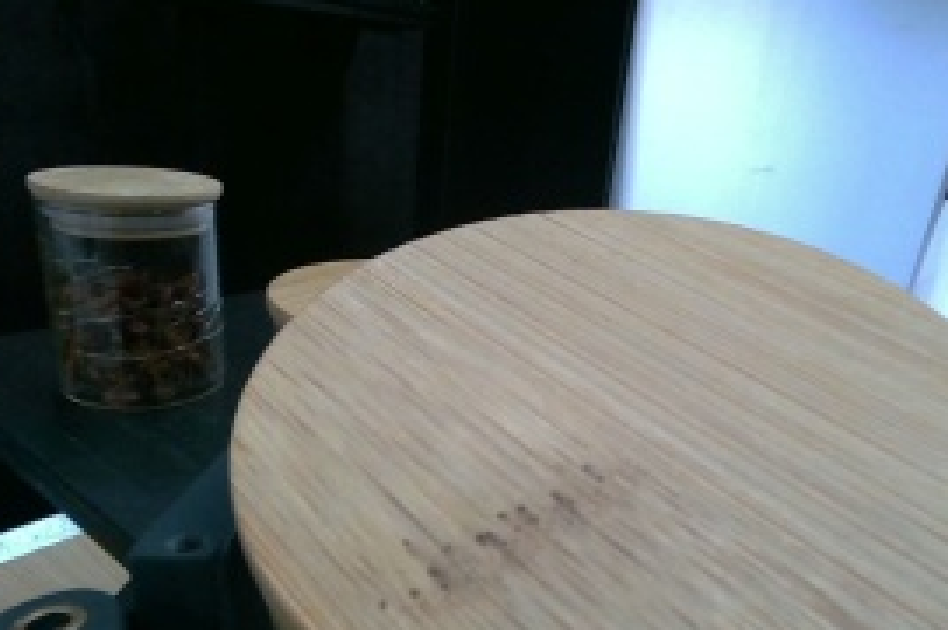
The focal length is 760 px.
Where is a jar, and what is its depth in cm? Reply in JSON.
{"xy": [127, 218], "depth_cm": 27.6}
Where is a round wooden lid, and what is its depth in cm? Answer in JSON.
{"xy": [687, 404], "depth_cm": 7.8}
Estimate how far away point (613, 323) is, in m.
0.089
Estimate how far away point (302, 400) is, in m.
0.080
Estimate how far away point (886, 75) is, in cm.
146.9
